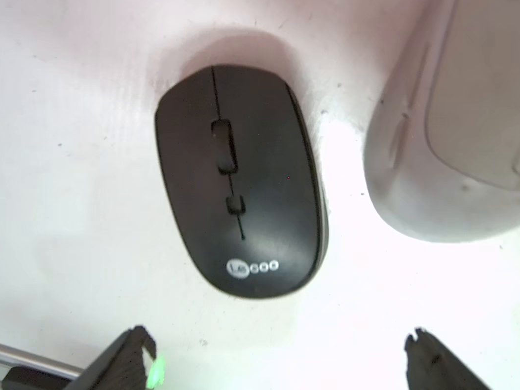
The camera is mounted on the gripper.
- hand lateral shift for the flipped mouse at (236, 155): left 1.3 centimeters
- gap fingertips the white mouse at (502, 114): 8.6 centimeters
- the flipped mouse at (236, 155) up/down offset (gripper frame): up 4.0 centimeters
